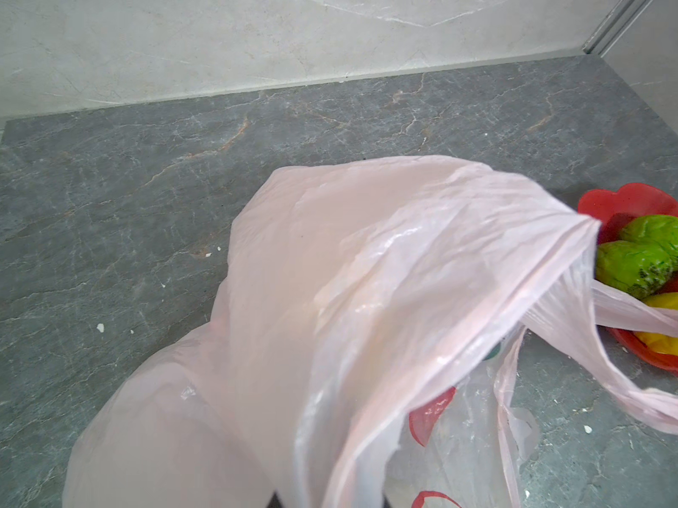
Give me the difference in range between pixel (x=566, y=63) and pixel (x=258, y=28), the first being farther. Round it. Reply in plain English. -> Around 18 centimetres deeper.
I'm trying to figure out if pixel (x=362, y=28) or pixel (x=57, y=269) is closer to the camera. Which? Reply in plain English. -> Should be pixel (x=57, y=269).
distance camera pixel (x=370, y=136)
Round it. Reply in plain English. -> I'd say 46 centimetres.
In this picture, how far from the camera is pixel (x=309, y=155)? Round it. Reply in plain English. -> It's 43 centimetres away.
Compute the depth of pixel (x=193, y=153) in camera coordinates. Round it. Reply in plain English. -> Roughly 41 centimetres.
Distance, pixel (x=362, y=28) to pixel (x=566, y=63)? Round it. Reply in plain English. -> Approximately 46 centimetres.
Based on this photo, what's the distance between pixel (x=57, y=269) and pixel (x=258, y=28)? Round it. Reply in plain English. -> approx 41 centimetres
